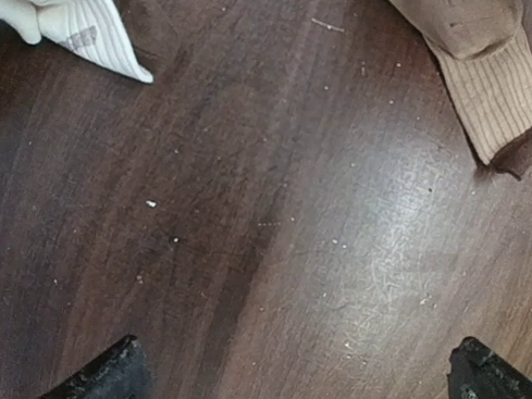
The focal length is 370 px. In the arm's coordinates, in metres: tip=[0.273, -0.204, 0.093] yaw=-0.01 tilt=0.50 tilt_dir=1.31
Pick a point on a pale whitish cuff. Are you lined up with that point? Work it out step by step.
Pale whitish cuff: pixel (48, 0)
Going straight down, the gripper lands at: (276, 287)
Error right in the image ≈ -0.116 m
Error up in the image ≈ 0.139 m
Image right, in the arm's axes = (cos(yaw), sin(yaw)) = (cos(-0.01), sin(-0.01)) = (1.000, -0.010)
Image up, in the arm's axes = (-sin(yaw), cos(yaw)) = (0.010, 1.000)
Move = error right × image right + error up × image up = -0.116 × (1.000, -0.010) + 0.139 × (0.010, 1.000) = (-0.115, 0.140) m
Goal = tip + move = (0.273, -0.204) + (-0.115, 0.140) = (0.158, -0.064) m
Length of the move = √((-0.115)² + 0.140²) = 0.181 m
Lined up (within 0.02 m)? 0.181 ≥ 0.02, so no
